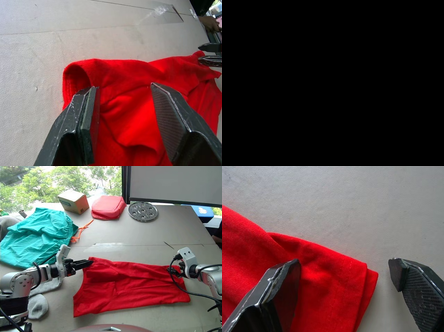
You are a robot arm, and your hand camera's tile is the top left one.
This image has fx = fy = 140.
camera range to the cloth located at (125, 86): 124 millimeters.
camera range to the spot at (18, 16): 112 millimeters.
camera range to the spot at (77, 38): 141 millimeters.
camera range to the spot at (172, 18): 351 millimeters.
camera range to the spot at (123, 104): 117 millimeters.
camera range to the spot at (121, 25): 196 millimeters.
